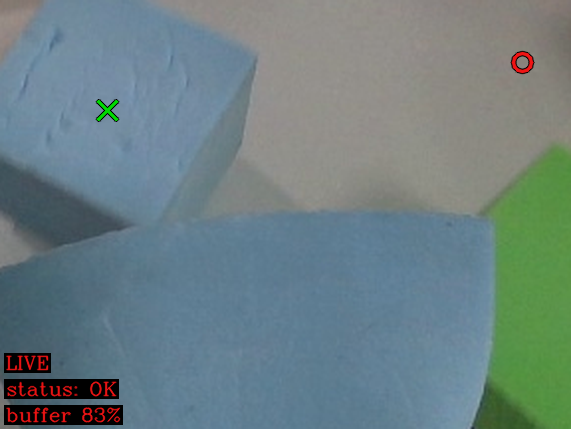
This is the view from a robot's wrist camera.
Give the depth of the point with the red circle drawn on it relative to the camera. Looking through the camera, the point with the red circle drawn on it is about 29.8 cm away.
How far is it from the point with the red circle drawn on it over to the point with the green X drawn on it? distance from the point with the red circle drawn on it to the point with the green X drawn on it is roughly 16.4 cm
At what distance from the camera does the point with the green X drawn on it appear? The distance from the camera to the point with the green X drawn on it is 19.7 cm.
